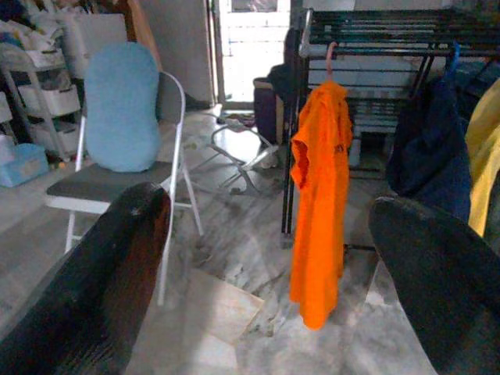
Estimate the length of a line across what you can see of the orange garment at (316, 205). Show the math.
True span ~ 62.1 cm
Endpoints: (308, 327), (326, 82)
Span in the image = sqrt((326 - 308)**2 + (327 - 82)**2) = 246 px
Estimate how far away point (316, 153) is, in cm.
71.5
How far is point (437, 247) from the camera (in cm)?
7.2
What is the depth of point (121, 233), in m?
0.069
